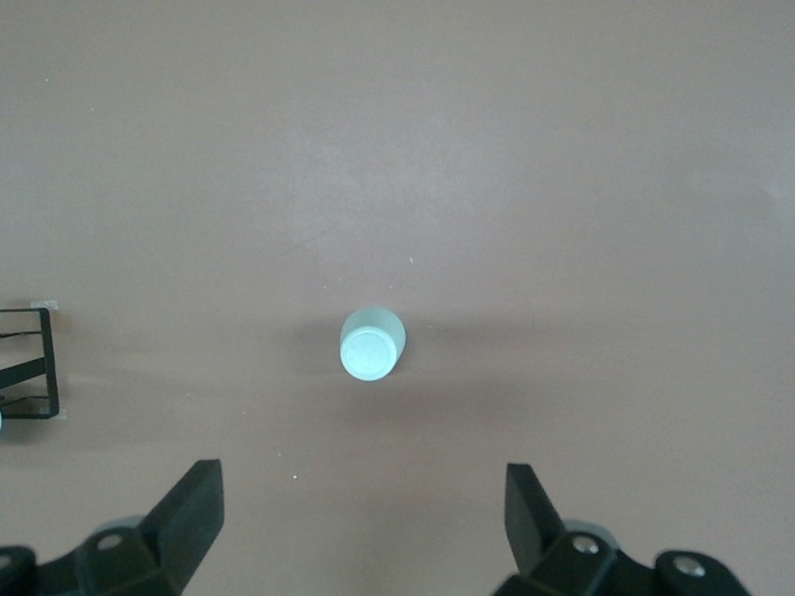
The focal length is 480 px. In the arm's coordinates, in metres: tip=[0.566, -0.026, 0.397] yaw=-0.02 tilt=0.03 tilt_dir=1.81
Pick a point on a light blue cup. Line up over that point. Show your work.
Light blue cup: pixel (374, 332)
Going straight down, the gripper lands at: (389, 329)
Error right in the picture ~ -0.015 m
Error up in the picture ~ 0.001 m
Picture right, in the arm's axes = (cos(yaw), sin(yaw)) = (cos(-0.02), sin(-0.02)) = (1.000, -0.020)
Picture up, in the arm's axes = (-sin(yaw), cos(yaw)) = (0.020, 1.000)
Move = error right * picture right + error up * picture up = -0.015 * (1.000, -0.020) + 0.001 * (0.020, 1.000) = (-0.015, 0.001) m
New position = tip + move = (0.566, -0.026) + (-0.015, 0.001) = (0.551, -0.025) m
Length of the move = sqrt((-0.015)**2 + 0.001**2) = 0.015 m
Lined up already (within 0.02 m)? 0.015 < 0.02, so yes
